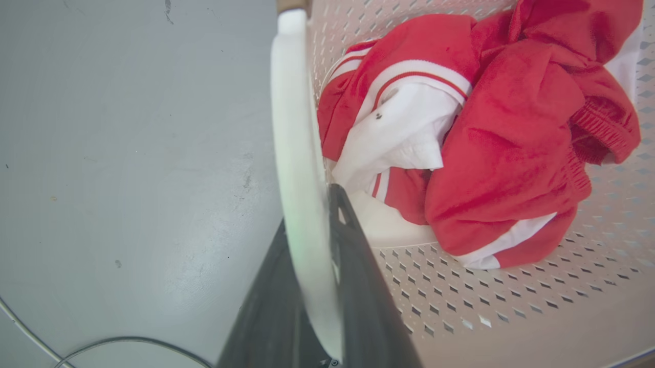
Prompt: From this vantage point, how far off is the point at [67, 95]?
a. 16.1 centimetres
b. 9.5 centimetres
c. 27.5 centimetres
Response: c

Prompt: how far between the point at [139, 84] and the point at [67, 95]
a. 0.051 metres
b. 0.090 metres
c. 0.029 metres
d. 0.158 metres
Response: b

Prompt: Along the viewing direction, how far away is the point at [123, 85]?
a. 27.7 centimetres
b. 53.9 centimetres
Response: a

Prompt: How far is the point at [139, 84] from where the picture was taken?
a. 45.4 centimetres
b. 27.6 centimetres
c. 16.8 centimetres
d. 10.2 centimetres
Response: b

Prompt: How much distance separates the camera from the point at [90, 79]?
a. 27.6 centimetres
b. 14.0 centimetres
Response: a

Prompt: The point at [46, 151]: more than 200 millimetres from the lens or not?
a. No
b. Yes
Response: b

